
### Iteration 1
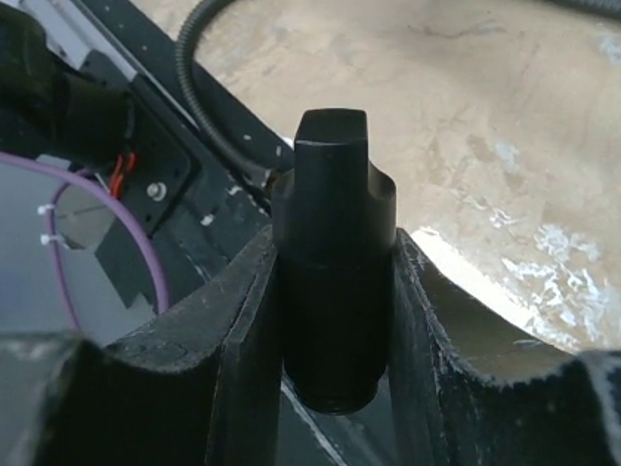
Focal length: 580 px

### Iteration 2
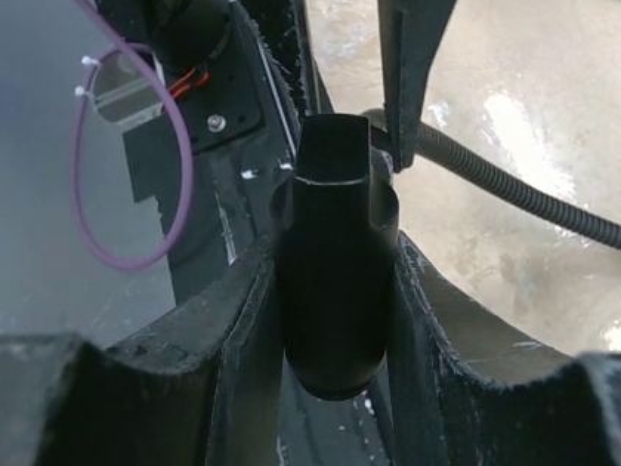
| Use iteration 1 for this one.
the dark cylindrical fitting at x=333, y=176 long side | 2.6 in. |
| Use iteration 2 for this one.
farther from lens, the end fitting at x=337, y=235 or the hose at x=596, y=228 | The hose. |
